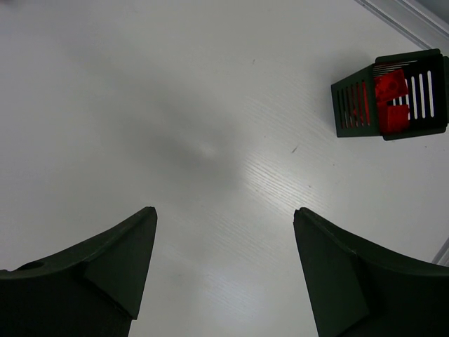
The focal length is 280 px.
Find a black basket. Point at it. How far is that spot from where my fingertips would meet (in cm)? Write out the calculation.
Where the fingertips would meet: pixel (224, 212), depth ≈ 14.9 cm
Black basket: pixel (426, 68), depth ≈ 30.0 cm
Ahead = object depth - fingertip depth = 30.0 - 14.9 = 15.1 cm
Right of the fingertips ≈ 21.9 cm
Down from the fingertips ≈ -13.5 cm
Straight-line distance = √(ahead² + right² + down²) = √(15.1² + 21.9² + (-13.5)²) = 29.8 cm
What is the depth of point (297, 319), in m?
0.417
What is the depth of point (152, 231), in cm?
14.0
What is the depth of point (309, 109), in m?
0.385
